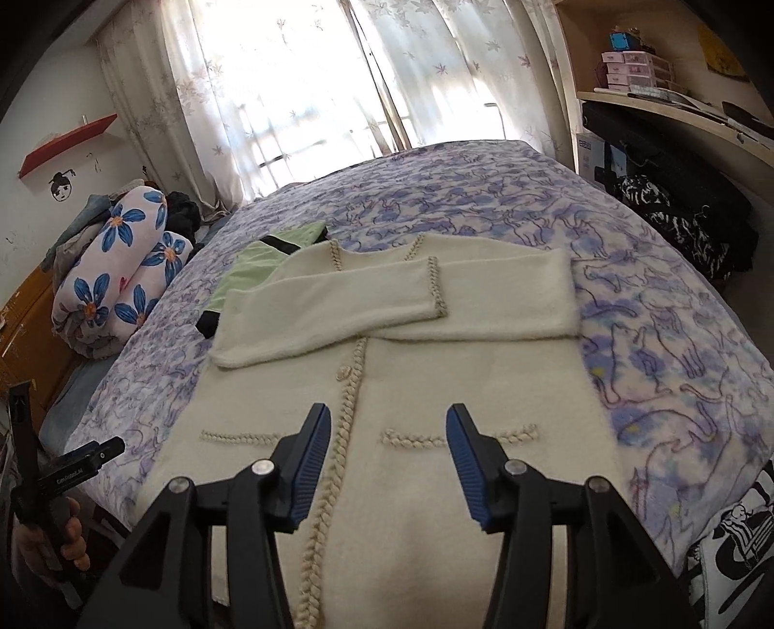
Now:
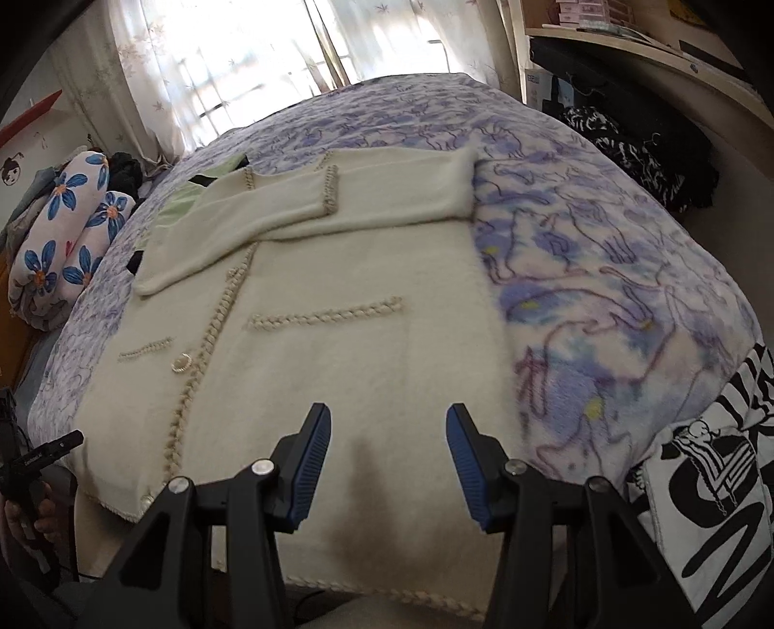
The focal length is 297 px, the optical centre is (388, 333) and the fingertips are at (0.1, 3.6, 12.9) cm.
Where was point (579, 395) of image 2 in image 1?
[666, 502]
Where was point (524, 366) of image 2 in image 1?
[632, 484]
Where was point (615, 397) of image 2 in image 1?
[687, 500]
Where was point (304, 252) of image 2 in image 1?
[423, 359]
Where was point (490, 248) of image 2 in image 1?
[597, 370]
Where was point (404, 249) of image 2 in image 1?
[527, 370]
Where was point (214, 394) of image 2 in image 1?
[359, 511]
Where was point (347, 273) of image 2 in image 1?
[477, 391]
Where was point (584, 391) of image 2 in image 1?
[669, 499]
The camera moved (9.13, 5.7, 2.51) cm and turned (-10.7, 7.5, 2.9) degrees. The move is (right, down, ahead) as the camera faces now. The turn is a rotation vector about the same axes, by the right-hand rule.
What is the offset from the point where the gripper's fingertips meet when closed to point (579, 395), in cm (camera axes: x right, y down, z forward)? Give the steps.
In image 1: (666, 502)
Lens distortion: too large to triangulate
Depth by eye ≈ 14.4 cm
Right of the camera ≈ 11.1 cm
Down from the camera ≈ 3.6 cm
From the fingertips = (right, down, depth) - fingertips = (11.1, 3.6, 14.4) - (0.1, 3.6, 12.9) = (11.0, 0.0, 1.5) cm
Between the fingers? no
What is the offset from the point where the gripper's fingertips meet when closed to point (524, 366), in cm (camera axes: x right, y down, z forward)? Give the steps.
In image 1: (632, 484)
Lens distortion: too large to triangulate
Depth by eye ≈ 16.6 cm
Right of the camera ≈ 8.2 cm
Down from the camera ≈ 2.0 cm
From the fingertips = (right, down, depth) - fingertips = (8.2, 2.0, 16.6) - (0.1, 3.6, 12.9) = (8.1, -1.6, 3.7) cm
Between the fingers? no
